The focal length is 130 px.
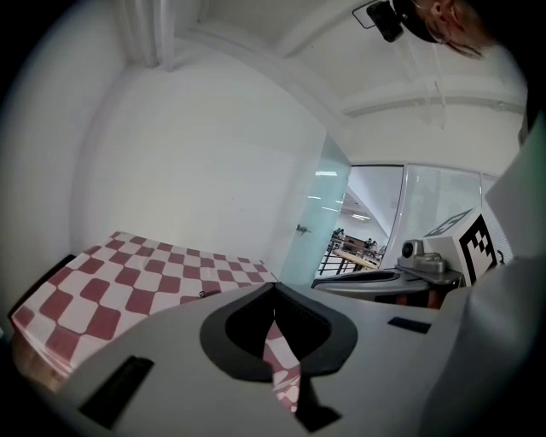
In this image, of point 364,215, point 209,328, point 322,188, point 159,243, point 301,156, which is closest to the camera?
point 209,328

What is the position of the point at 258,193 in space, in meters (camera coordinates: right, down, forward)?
(-0.157, -0.268, 1.309)

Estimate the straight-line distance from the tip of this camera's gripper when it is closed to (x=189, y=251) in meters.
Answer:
0.629

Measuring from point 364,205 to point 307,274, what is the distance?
2.333 m

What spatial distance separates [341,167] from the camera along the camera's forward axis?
6.074 feet

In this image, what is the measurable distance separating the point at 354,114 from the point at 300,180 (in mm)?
2142

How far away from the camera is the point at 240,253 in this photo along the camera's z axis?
134.2cm

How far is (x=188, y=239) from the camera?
1.044m

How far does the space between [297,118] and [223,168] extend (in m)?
1.106

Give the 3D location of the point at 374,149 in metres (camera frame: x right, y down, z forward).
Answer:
(1.681, -1.152, 1.657)

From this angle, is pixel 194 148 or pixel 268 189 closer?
pixel 194 148

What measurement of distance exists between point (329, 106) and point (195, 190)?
258.2cm

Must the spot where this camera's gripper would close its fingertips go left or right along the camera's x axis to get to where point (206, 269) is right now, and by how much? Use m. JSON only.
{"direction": "left", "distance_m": 0.289}

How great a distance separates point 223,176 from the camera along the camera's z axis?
1.095 m

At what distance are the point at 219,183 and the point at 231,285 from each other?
0.923 m

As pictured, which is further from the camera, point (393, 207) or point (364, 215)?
point (364, 215)

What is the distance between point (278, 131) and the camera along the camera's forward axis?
125.7 centimetres

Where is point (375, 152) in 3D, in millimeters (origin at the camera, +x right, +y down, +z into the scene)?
(1677, -1097, 1645)

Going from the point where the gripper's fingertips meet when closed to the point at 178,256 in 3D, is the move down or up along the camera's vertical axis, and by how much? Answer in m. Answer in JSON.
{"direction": "down", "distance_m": 0.111}

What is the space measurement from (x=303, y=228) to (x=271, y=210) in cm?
46.5

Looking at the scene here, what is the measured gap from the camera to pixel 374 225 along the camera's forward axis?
9.433 feet

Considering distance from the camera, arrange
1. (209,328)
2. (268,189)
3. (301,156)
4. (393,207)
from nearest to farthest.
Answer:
(209,328) → (268,189) → (301,156) → (393,207)

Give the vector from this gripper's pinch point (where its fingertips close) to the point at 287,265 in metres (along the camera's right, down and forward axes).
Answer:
(0.184, 0.547, 1.520)

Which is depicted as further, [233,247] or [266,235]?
[266,235]

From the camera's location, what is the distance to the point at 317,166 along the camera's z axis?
1579 mm

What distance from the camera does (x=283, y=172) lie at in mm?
1409

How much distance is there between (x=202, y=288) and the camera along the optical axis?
0.371m
